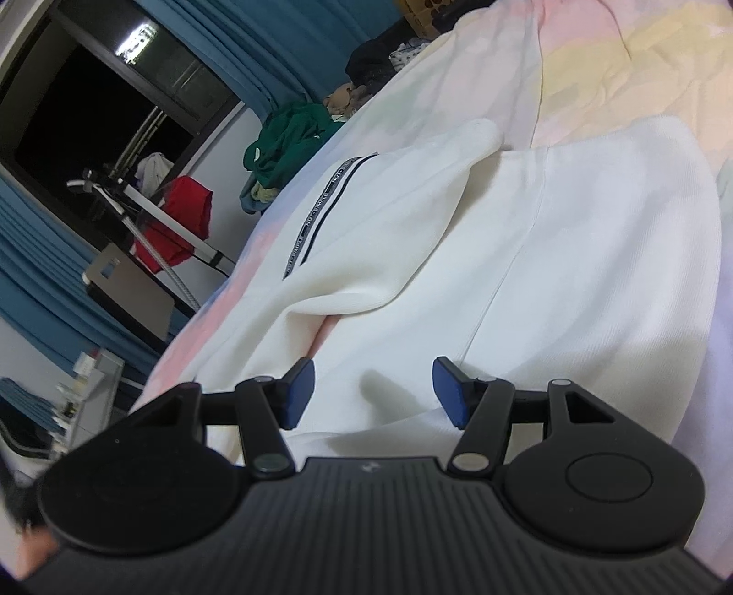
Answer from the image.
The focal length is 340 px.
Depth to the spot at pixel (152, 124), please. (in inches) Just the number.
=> 55.9
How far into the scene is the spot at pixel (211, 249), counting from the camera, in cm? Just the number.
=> 101.1
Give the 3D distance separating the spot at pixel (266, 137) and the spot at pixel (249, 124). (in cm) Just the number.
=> 37.9
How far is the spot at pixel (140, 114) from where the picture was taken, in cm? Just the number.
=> 134.3
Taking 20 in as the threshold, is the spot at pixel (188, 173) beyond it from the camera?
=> Yes.
